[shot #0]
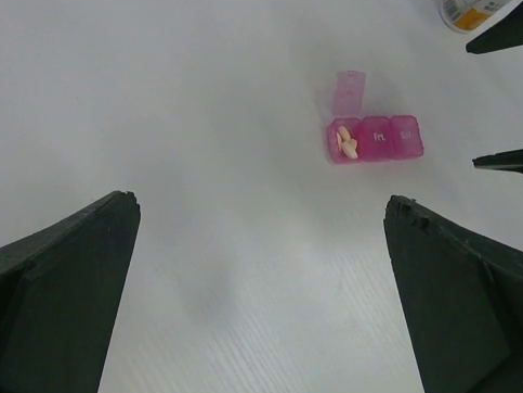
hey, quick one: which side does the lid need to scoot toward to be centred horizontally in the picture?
left

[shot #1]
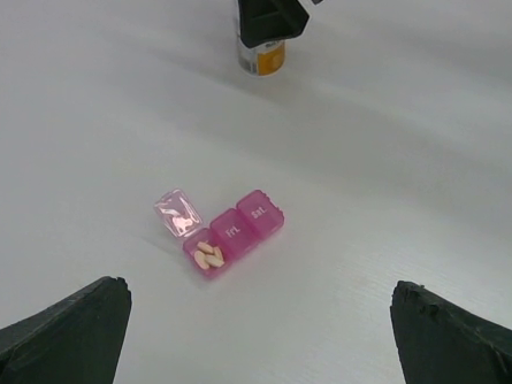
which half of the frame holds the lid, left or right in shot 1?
left

